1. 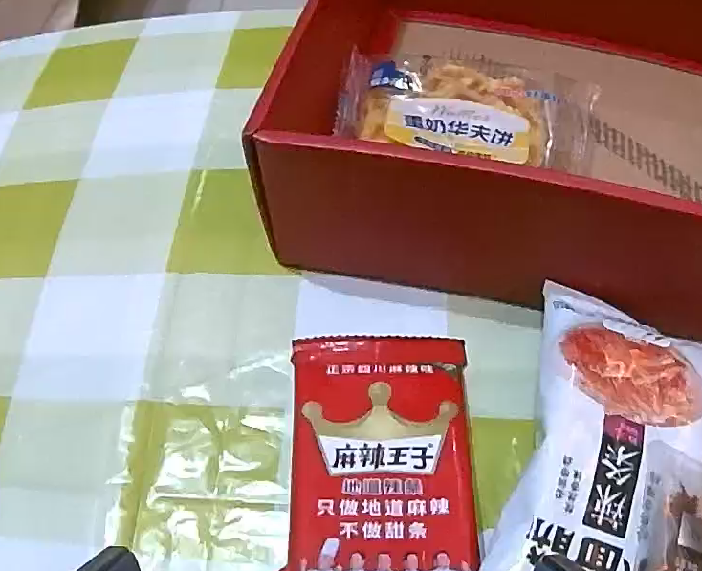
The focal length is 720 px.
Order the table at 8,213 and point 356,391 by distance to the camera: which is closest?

point 356,391

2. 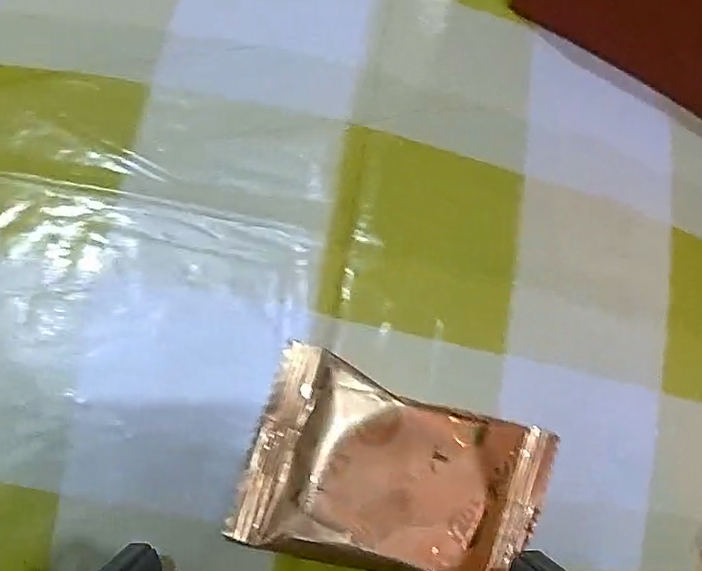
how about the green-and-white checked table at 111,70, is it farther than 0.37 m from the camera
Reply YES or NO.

NO

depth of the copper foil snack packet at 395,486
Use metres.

~0.177 m

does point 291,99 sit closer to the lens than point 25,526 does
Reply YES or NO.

NO

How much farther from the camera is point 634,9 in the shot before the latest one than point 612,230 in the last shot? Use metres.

0.117 m

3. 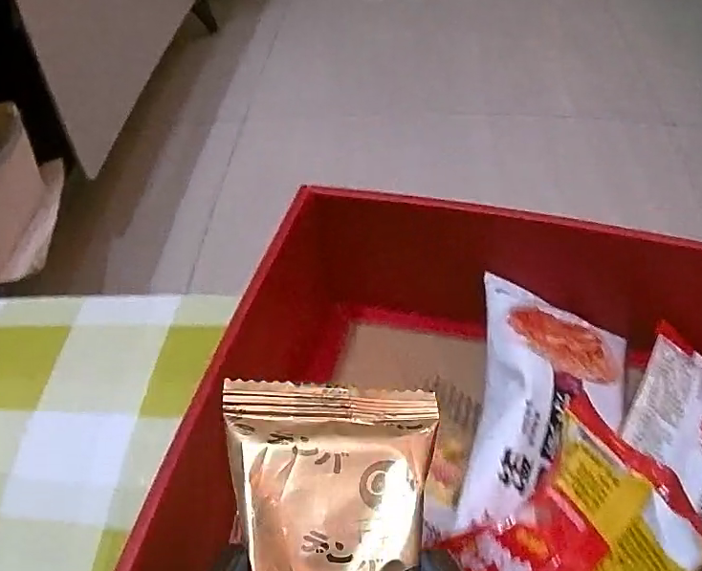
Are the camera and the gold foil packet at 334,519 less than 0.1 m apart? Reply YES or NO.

NO

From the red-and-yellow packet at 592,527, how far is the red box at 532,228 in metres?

~0.123 m

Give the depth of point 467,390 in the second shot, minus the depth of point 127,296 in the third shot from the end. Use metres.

-0.088 m

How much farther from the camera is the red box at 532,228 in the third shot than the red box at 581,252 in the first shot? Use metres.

0.049 m

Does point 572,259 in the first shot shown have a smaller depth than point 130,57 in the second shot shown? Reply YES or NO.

NO

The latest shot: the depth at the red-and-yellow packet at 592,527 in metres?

~0.200 m

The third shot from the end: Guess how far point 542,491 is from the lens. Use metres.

~0.191 m

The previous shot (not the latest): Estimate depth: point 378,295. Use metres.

~0.188 m

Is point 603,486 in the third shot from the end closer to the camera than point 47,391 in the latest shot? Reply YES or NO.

YES

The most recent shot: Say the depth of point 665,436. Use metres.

~0.247 m

